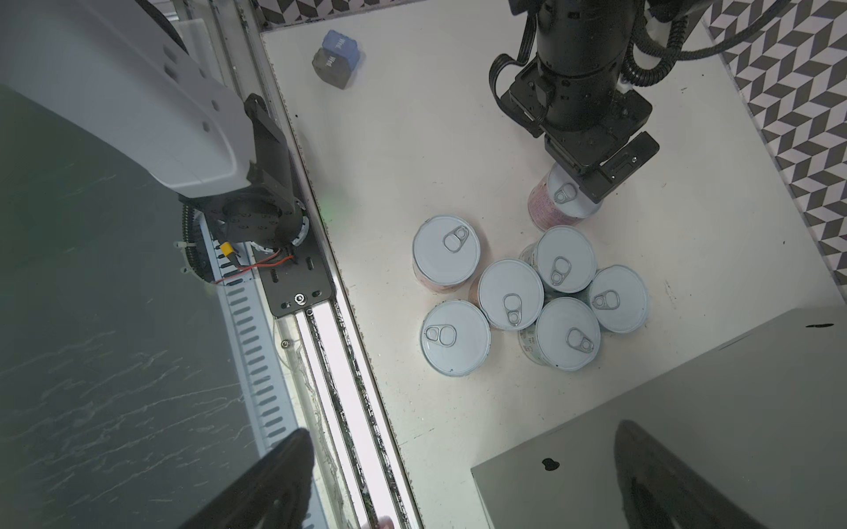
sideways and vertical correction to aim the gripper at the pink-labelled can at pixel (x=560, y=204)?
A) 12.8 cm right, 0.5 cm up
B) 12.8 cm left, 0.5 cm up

A)

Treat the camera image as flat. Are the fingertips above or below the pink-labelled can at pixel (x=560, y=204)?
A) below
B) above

A)

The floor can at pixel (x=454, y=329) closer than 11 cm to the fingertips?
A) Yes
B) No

B)

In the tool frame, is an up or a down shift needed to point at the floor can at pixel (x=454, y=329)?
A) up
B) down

B)

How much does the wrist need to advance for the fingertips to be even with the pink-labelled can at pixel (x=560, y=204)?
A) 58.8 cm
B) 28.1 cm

B)

